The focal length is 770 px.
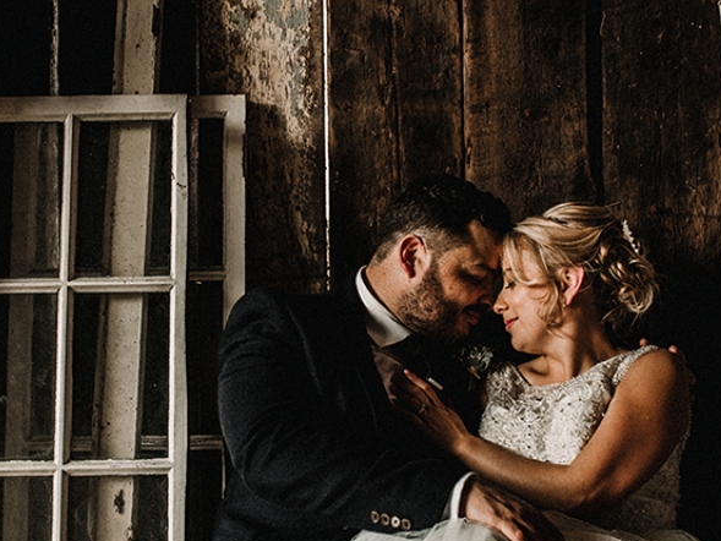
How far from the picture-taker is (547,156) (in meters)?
2.49

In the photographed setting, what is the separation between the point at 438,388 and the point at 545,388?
0.99 feet

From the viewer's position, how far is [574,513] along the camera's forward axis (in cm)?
189

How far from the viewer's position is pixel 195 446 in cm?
236

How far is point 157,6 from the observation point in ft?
8.02

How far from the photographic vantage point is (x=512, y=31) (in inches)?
98.8

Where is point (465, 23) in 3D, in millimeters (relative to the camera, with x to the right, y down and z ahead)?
(342, -803, 2515)

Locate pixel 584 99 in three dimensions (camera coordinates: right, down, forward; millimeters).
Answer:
(722, -551, 2497)

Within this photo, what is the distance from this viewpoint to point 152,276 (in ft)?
7.72

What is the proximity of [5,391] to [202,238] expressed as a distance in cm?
76

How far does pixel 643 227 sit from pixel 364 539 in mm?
1379

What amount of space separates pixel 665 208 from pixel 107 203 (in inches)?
69.6

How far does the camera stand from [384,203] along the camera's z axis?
249 cm

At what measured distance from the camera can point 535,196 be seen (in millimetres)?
2482

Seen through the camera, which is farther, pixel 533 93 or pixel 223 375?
pixel 533 93

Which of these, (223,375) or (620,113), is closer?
(223,375)

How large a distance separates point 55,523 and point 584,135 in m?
2.02

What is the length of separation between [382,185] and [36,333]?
118 centimetres

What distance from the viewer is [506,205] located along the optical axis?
243cm

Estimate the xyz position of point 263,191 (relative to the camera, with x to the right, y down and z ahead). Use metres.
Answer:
(-0.32, -0.26, 2.51)
